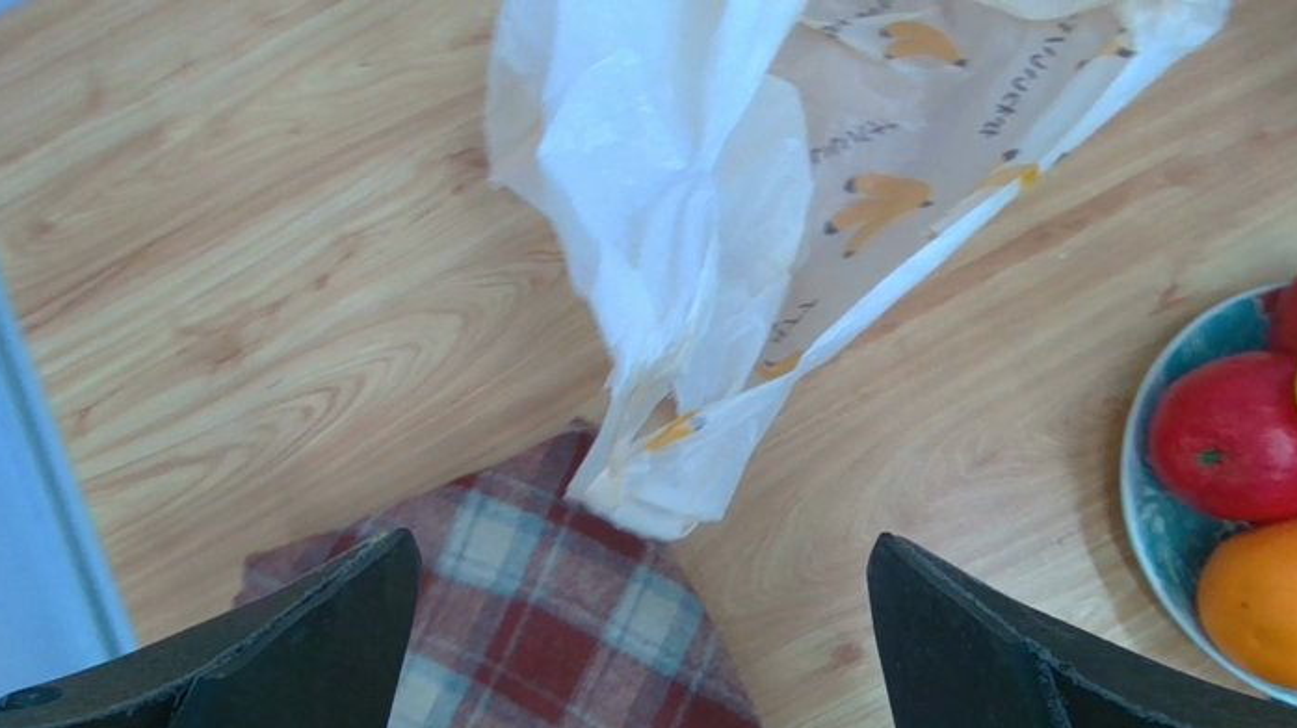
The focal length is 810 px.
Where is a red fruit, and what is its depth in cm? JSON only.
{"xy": [1247, 465], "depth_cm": 34.5}
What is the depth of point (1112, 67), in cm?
30.3
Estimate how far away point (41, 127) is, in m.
0.496
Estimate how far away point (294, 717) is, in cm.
9.8
